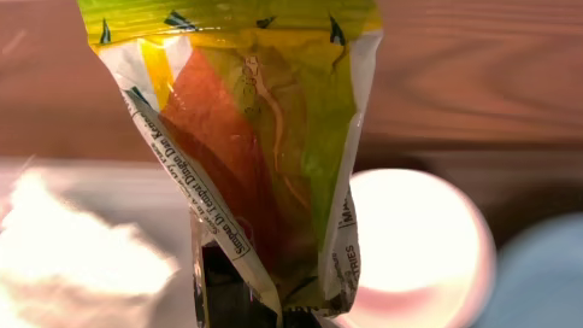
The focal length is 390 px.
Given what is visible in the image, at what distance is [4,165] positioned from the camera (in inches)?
13.02

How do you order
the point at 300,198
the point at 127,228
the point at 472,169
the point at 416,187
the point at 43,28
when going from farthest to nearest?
1. the point at 43,28
2. the point at 472,169
3. the point at 127,228
4. the point at 416,187
5. the point at 300,198

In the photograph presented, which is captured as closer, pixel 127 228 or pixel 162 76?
pixel 162 76

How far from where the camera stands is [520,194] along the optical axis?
0.33 meters

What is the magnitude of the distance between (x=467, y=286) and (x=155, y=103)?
26.2 centimetres

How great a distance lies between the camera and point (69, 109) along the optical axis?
34.5 cm

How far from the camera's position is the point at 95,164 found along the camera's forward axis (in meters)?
0.33

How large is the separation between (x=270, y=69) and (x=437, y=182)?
23.2 cm

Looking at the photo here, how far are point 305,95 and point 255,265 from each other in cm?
3.6

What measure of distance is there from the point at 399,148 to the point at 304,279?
11.17 inches

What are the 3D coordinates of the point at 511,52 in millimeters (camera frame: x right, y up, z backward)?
(201, 102, -367)

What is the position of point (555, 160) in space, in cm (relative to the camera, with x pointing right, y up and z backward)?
(22.6, 0.2, -34.2)

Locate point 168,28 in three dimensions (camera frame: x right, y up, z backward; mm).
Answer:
(-26, 28, -82)

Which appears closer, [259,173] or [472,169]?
[259,173]

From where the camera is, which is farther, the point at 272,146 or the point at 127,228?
the point at 127,228

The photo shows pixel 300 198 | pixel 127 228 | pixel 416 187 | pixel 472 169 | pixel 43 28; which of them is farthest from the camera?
pixel 43 28

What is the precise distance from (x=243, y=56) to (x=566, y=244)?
13.07 inches

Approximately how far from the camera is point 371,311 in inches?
11.10

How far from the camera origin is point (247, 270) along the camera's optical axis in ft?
0.23

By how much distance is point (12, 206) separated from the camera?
0.32 m

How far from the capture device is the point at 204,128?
8.0 cm

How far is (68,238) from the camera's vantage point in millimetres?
311
